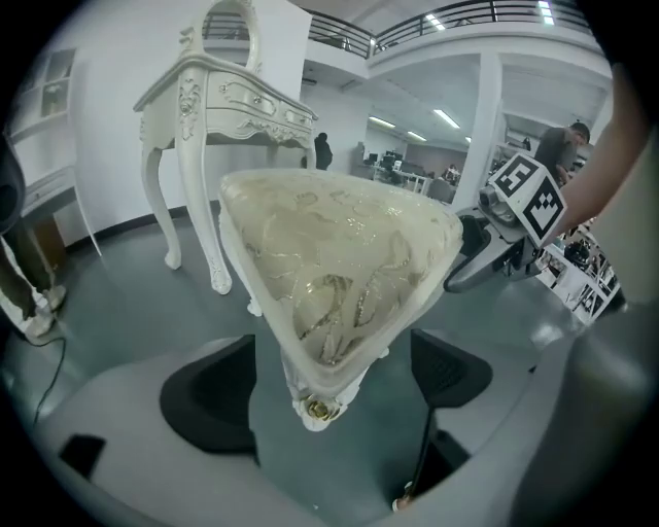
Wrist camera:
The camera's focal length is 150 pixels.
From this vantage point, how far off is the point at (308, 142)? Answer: 87 cm
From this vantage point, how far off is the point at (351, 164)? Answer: 428 cm
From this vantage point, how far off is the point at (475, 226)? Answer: 17 cm
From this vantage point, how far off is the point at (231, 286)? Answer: 54 cm
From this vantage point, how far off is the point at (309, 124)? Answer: 78 cm
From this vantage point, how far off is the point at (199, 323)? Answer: 41 cm
